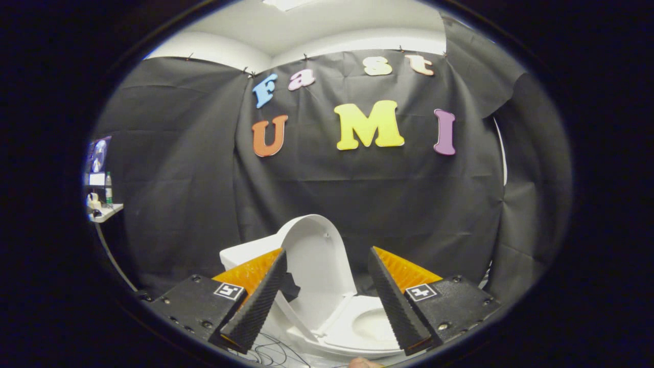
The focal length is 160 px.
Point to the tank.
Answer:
(240, 255)

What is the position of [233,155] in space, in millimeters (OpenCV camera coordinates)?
(-730, -261, 1044)

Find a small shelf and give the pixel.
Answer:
(104, 209)

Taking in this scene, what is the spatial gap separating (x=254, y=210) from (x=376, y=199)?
0.828 m

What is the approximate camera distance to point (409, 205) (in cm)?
85.1

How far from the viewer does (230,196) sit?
98.9 cm

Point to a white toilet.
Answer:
(352, 327)

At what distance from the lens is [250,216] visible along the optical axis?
1061 millimetres

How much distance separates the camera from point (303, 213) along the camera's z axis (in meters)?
1.043

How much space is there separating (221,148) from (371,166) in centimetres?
100.6

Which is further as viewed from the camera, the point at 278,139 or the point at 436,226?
the point at 278,139

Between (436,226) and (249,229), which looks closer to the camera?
(436,226)

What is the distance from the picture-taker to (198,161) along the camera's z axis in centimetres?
77.9

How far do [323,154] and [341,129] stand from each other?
203mm

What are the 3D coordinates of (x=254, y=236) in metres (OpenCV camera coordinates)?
(-0.558, 0.420, 1.049)

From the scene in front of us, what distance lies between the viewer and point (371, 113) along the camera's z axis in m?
0.843

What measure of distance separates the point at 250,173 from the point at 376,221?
0.897 m

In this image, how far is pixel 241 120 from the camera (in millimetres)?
1049

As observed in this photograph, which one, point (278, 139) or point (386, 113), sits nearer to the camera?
point (386, 113)

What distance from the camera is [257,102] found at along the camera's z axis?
3.485 feet
